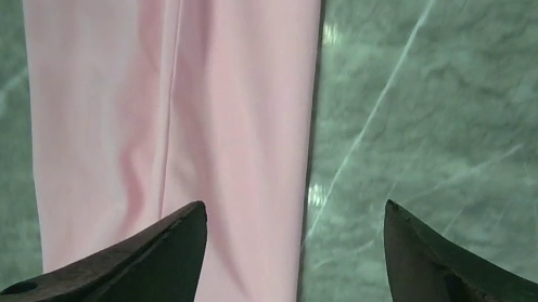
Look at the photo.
1. what sideways move puts the gripper in line with the pink cloth seen at (x=173, y=12)? Answer in cm. Count right as positive.
-8
2. Tell me the along-axis distance from the gripper's tips to the pink cloth seen at (x=173, y=12). Answer in cm.
16
